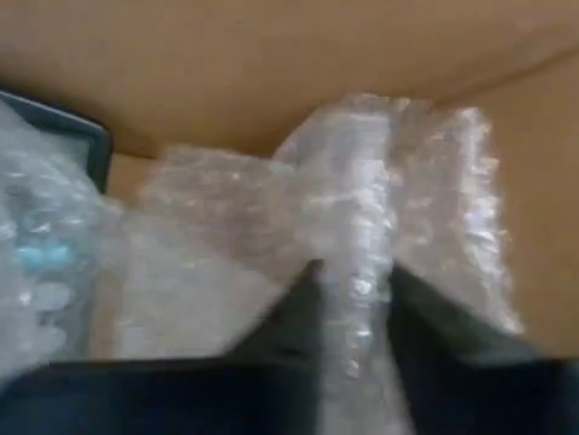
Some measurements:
does the point at (339, 271) sit closer to the lens than the point at (97, 238) does
Yes
does the point at (25, 177) sit closer to the lens than the point at (311, 332) does
No
does the point at (124, 264) sit closer to the lens than the point at (444, 324) does
No
Along the viewing direction, how far away is the point at (148, 309)? (Unit: metres) Roughly is fine.
It's 0.15 m away.
How long would a straight line from the point at (25, 177) to the point at (97, 238) be? (Unit: metres) Roughly is fine.
They're about 0.03 m apart.
Measure the point at (148, 309) to the point at (444, 324), straight line. (Unit: metres) Roughly is fine.
The distance is about 0.12 m.
